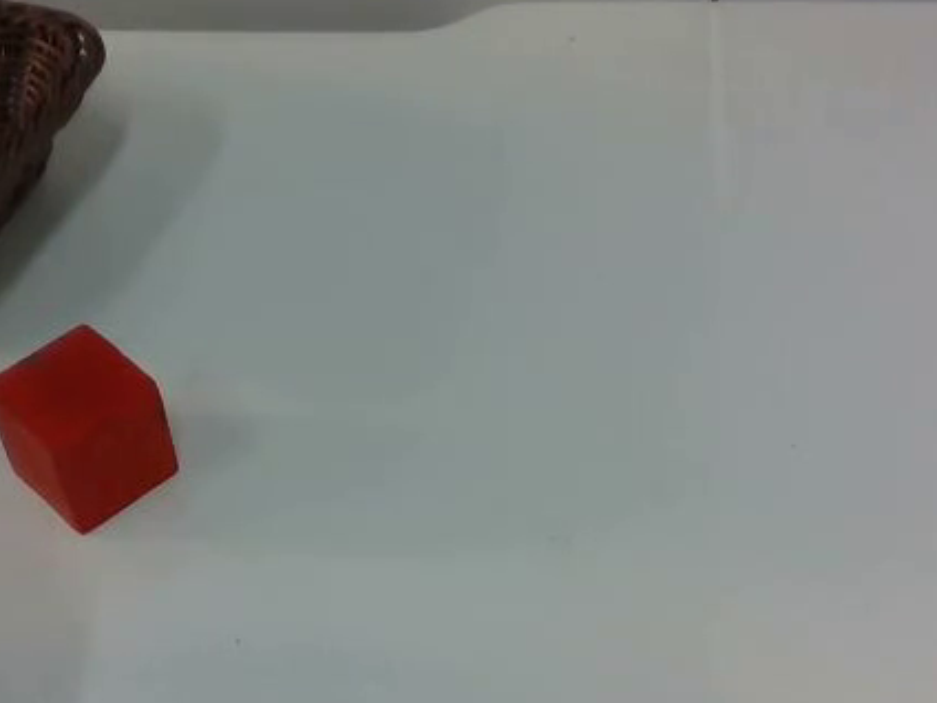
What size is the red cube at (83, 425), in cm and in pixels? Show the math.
True size ≈ 6.6 cm
Edges: (35, 353), (133, 500)
Apparent size = √((133 - 35)² + (500 - 353)²) = 177 px
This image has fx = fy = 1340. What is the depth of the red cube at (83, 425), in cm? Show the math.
Distance from the camera = focal length · true size / apparent size = 1340 · 6.6 / 177 = 50.0 cm
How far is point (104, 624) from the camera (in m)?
0.482
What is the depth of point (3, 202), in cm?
59.8
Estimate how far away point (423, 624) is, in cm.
47.0
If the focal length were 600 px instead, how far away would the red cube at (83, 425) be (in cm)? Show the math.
Distance from the camera = focal length · true size / apparent size = 600 · 6.6 / 177 = 22.4 cm
